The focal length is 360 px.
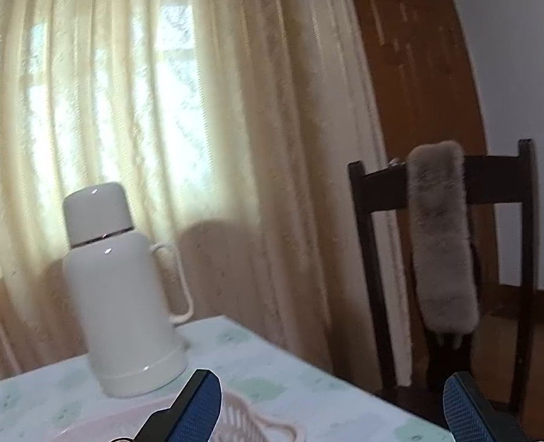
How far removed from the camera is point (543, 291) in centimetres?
163.7

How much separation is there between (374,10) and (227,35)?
2.859 ft

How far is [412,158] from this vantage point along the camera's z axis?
0.658 meters

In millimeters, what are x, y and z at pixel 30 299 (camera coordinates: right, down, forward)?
(-600, 159, 730)

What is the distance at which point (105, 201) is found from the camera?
0.384m

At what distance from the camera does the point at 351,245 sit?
1158 millimetres

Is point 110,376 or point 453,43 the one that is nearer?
point 110,376

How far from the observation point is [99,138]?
877 mm

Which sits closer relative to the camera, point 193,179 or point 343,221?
point 193,179

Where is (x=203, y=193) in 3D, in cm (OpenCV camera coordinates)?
(-20.1, -8.4, 105.4)

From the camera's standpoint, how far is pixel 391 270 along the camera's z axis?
4.061ft

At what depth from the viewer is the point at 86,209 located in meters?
0.375

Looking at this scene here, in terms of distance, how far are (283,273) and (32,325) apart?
76.0 cm

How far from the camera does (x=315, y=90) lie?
113.9 centimetres

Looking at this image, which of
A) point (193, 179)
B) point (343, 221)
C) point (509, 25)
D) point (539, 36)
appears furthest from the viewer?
point (509, 25)

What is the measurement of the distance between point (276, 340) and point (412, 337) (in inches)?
25.65

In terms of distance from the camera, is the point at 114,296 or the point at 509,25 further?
the point at 509,25

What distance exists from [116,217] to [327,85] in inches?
36.15

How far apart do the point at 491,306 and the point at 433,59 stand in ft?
5.006

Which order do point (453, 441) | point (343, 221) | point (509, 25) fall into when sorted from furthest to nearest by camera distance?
point (509, 25)
point (343, 221)
point (453, 441)

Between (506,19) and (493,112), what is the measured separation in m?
0.611

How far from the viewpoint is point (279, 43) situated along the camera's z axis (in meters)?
1.130

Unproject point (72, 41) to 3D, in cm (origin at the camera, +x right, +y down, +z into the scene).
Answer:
(-57.7, -52.1, 82.1)
